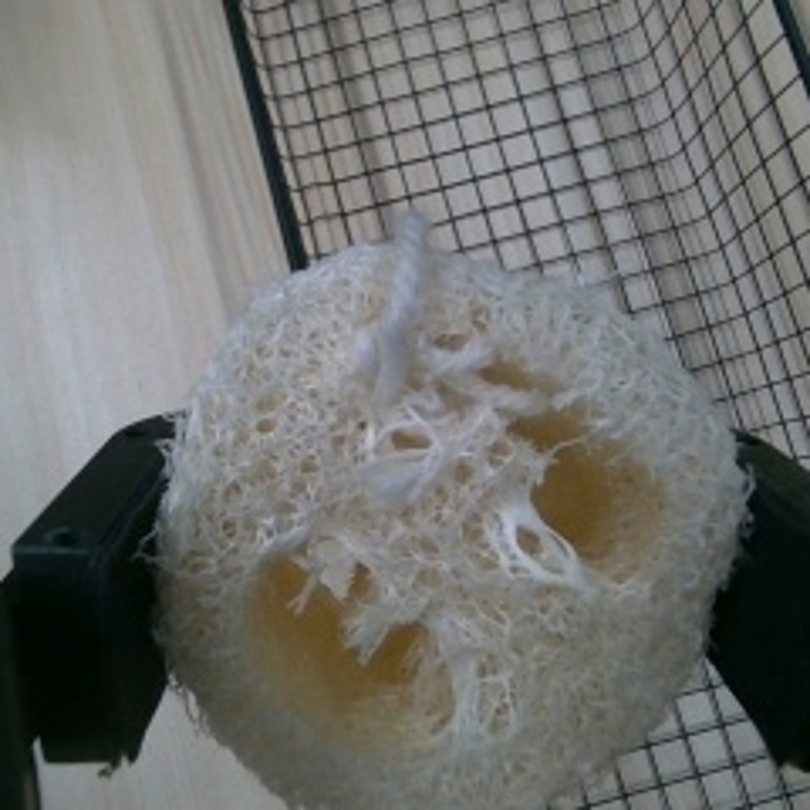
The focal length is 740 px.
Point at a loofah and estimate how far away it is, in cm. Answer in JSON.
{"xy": [453, 514], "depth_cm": 6.1}
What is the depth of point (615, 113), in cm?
27.5
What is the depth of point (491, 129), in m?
0.276
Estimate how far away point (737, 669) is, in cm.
7.5
